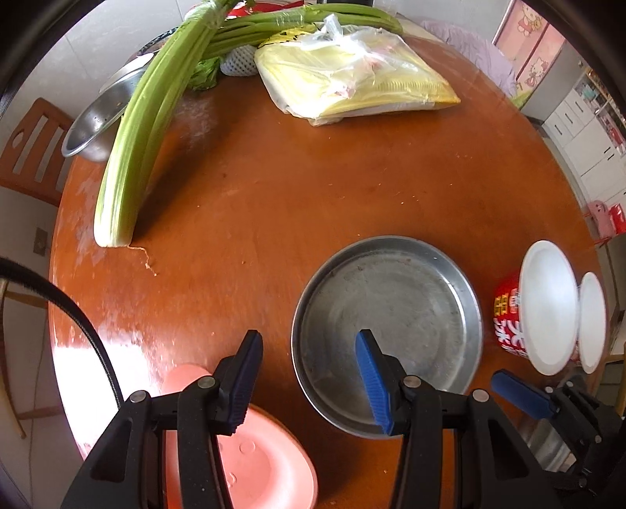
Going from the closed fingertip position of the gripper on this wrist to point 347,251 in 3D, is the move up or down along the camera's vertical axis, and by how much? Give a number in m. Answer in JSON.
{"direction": "up", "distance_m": 0.049}

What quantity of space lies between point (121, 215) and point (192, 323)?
0.11 metres

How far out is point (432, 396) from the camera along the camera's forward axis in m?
0.07

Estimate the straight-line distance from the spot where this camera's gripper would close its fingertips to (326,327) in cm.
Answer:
3.4

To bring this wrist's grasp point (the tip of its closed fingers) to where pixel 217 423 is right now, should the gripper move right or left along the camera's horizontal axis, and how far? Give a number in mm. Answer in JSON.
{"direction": "left", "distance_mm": 30}

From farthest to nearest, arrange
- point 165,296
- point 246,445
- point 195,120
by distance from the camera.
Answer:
point 195,120 → point 165,296 → point 246,445

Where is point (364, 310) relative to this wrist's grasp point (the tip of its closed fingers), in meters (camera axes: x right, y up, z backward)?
(0.039, 0.009, -0.036)

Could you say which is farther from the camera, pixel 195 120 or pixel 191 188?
pixel 195 120

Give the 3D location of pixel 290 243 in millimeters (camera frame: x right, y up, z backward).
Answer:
(-16, 23, -179)

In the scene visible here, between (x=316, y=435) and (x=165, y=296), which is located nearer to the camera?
(x=316, y=435)

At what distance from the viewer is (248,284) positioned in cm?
17.2

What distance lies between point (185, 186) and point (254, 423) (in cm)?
20.5

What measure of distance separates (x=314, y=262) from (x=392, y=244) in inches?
2.30

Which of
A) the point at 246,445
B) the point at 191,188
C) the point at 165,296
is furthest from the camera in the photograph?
the point at 191,188

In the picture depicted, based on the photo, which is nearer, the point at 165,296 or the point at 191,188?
the point at 165,296

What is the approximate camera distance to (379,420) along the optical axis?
7.2cm

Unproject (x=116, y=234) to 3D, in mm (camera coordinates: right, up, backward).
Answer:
(-163, 33, -151)

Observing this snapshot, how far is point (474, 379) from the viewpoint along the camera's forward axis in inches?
6.00

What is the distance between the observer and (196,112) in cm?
22.1

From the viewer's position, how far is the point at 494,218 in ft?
0.61

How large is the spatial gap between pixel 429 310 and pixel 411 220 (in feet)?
0.25

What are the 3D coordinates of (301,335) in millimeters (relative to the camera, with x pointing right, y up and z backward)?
(-6, -41, -155)

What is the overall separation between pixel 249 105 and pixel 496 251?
0.998 feet

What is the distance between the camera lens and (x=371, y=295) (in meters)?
0.17

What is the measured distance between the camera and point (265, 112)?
0.707 feet

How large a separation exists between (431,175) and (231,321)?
21.8 cm

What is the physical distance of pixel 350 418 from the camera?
0.462 feet
